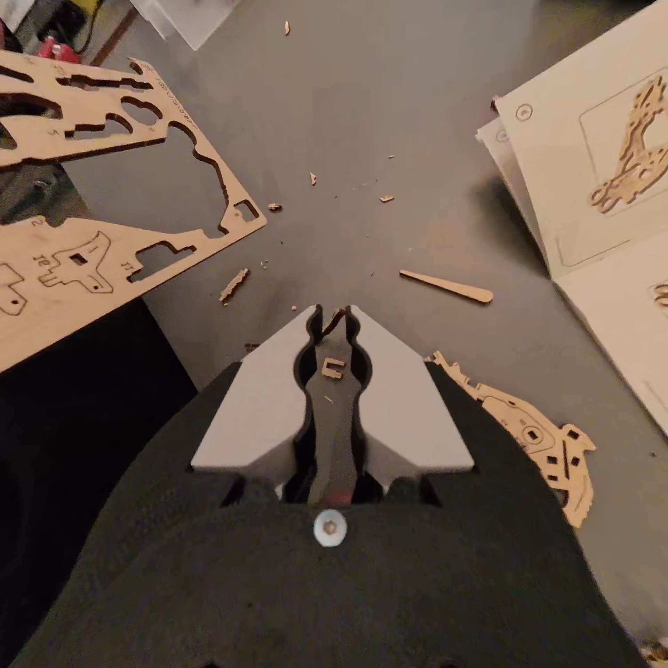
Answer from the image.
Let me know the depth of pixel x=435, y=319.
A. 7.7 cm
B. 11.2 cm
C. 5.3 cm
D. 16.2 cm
D
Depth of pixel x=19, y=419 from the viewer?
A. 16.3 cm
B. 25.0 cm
A
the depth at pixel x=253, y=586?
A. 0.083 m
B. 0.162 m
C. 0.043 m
C
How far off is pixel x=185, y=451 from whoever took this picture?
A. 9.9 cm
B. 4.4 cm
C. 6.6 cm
C
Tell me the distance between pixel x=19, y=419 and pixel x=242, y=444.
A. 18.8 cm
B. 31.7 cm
A
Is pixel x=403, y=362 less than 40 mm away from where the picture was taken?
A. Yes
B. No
B
